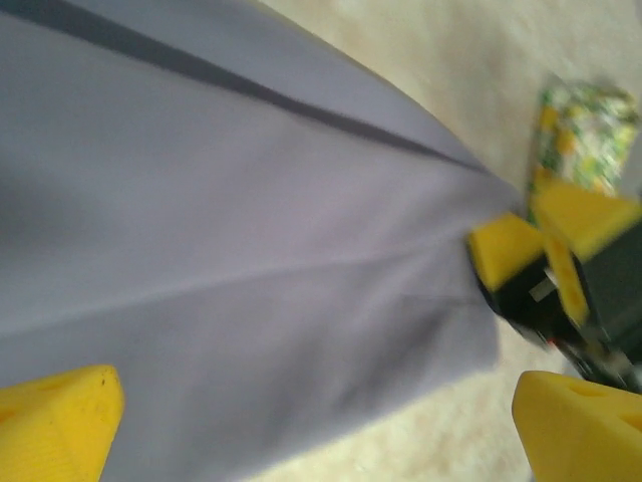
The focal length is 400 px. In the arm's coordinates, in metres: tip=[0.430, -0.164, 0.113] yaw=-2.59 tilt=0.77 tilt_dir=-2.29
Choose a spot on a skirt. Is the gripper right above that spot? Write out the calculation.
Skirt: at (252, 251)
Going straight down, the gripper lands at: (160, 283)
Error right in the picture ≈ 0.044 m
Error up in the picture ≈ 0.006 m
Picture right, in the arm's axes = (cos(yaw), sin(yaw)) = (cos(-2.59), sin(-2.59)) = (-0.852, -0.524)
Picture up, in the arm's axes = (-sin(yaw), cos(yaw)) = (0.524, -0.852)
Move = error right * picture right + error up * picture up = 0.044 * (-0.852, -0.524) + 0.006 * (0.524, -0.852) = (-0.034, -0.028) m
Target = tip + move = (0.430, -0.164) + (-0.034, -0.028) = (0.396, -0.192) m
Length of the move = sqrt((-0.034)^2 + (-0.028)^2) = 0.044 m
Lined up (within 0.02 m)? 0.044 >= 0.02, so no
